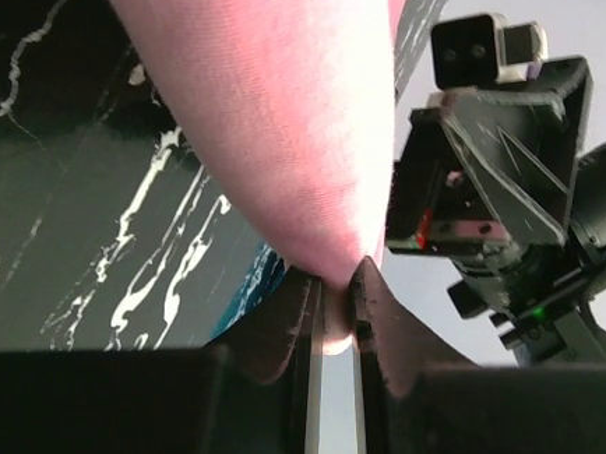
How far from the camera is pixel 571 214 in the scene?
0.983ft

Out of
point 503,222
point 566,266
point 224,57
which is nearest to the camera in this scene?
point 224,57

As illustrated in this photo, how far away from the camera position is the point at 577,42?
65.1 centimetres

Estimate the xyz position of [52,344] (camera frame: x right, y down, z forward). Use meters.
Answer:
(-0.079, 0.037, 0.181)

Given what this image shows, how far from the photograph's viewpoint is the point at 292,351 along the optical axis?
8.5 centimetres

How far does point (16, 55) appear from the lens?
11.1 cm

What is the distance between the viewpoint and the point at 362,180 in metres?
0.113

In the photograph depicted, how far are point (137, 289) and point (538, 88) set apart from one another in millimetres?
191

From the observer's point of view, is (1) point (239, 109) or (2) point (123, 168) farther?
(2) point (123, 168)

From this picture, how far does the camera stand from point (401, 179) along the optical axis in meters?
0.273

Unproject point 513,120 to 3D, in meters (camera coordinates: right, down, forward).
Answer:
(0.086, -0.043, 0.214)

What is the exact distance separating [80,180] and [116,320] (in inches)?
3.19

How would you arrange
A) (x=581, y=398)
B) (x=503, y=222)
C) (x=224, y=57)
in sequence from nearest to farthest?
(x=581, y=398) < (x=224, y=57) < (x=503, y=222)

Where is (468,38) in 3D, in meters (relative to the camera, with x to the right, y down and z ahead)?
(0.096, -0.109, 0.302)

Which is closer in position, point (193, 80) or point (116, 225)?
point (193, 80)

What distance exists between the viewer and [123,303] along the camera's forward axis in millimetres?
214

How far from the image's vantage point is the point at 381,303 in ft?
0.346

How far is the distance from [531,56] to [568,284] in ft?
0.446

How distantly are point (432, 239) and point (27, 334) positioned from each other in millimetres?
171

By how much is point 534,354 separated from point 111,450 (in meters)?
0.314

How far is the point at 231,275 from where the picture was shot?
1.093ft

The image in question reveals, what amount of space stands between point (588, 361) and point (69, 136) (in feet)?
0.930

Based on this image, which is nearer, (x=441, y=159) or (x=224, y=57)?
(x=224, y=57)
